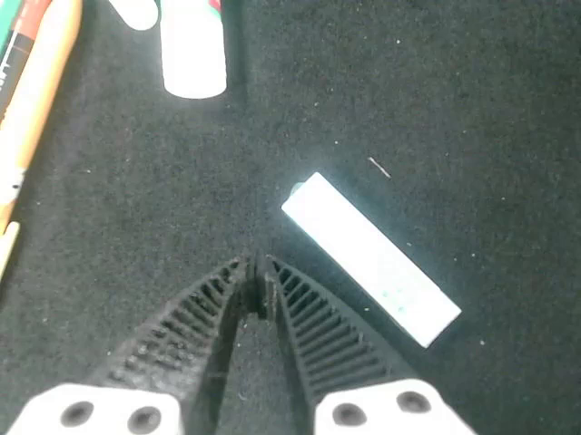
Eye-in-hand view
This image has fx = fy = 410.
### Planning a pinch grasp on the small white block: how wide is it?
1.6 cm

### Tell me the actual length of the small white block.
6.0 cm

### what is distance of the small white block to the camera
12.4 cm

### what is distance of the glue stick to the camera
13.3 cm

